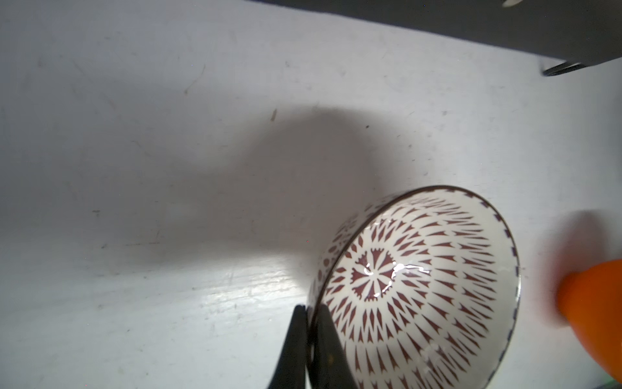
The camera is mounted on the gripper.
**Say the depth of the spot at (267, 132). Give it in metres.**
About 0.140 m

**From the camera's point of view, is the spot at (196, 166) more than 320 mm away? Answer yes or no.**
No

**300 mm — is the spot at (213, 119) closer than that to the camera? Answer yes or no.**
Yes

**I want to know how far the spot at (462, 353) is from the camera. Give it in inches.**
About 4.9 in

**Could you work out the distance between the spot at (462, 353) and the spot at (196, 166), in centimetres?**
About 18.4 cm

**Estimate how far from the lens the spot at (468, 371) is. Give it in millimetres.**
About 119 mm

